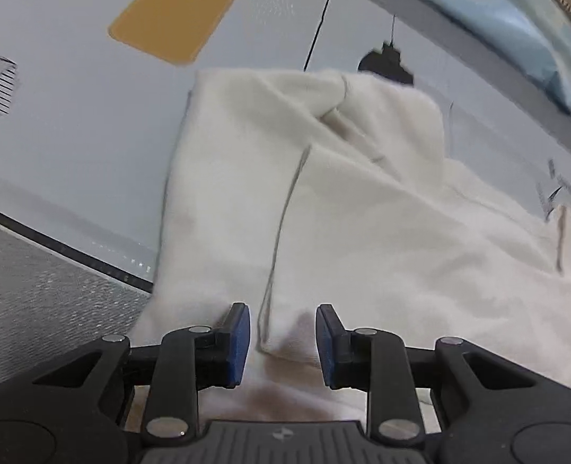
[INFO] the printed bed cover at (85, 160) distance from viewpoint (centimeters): 17.4
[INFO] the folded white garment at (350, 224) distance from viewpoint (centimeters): 19.4
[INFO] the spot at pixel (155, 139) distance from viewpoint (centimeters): 19.3
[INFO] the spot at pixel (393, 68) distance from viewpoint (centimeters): 30.1
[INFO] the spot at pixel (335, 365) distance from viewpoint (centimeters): 10.2
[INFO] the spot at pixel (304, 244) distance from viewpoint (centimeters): 18.4
